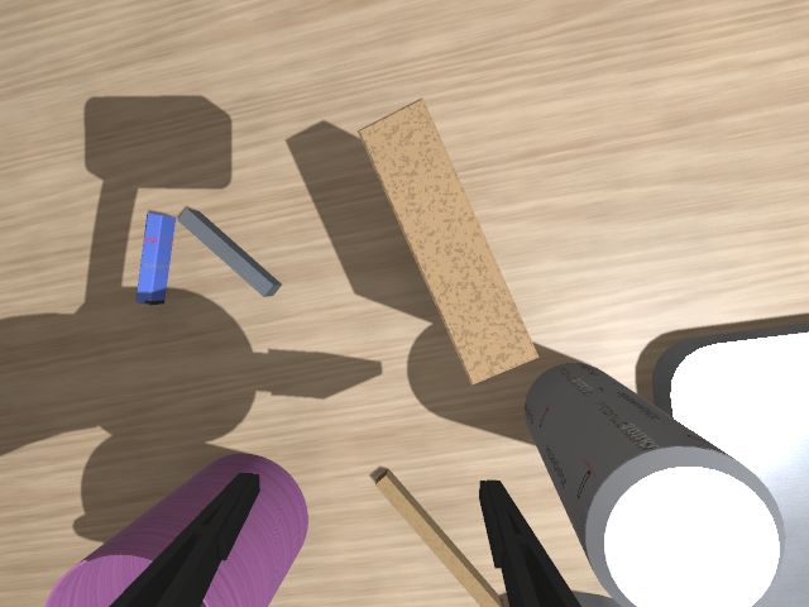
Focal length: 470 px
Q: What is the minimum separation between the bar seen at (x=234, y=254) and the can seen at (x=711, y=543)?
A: 0.15 m
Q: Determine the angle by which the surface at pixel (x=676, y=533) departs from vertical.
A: 90 degrees
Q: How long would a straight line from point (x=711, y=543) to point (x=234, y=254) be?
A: 0.24 m
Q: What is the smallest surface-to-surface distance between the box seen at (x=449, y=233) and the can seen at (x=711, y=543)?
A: 0.04 m
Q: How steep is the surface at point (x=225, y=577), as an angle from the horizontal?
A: 90 degrees
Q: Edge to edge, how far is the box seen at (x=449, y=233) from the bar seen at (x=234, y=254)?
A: 0.09 m
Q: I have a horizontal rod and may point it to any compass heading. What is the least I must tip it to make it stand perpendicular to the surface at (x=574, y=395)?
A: 0 degrees
